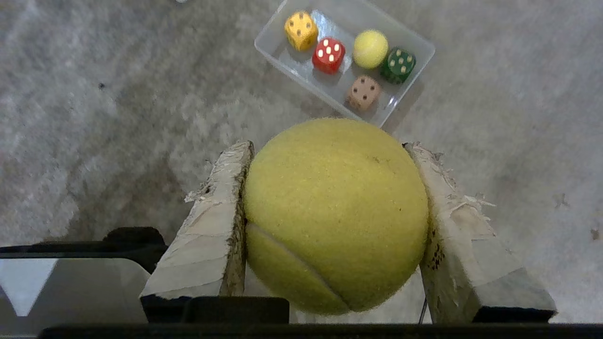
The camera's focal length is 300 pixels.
1. Would you mind estimating how wide the yellow-green tennis ball at pixel 371,47 is? Tell me briefly.
Roughly 5.8 cm.
2. the dark green die at pixel 396,66 how wide
Tell me briefly.
4.9 cm, roughly.
3. Distance between the dark green die at pixel 396,66 and the yellow die at pixel 300,25 please
Answer in a sentence.
That's roughly 18.6 cm.
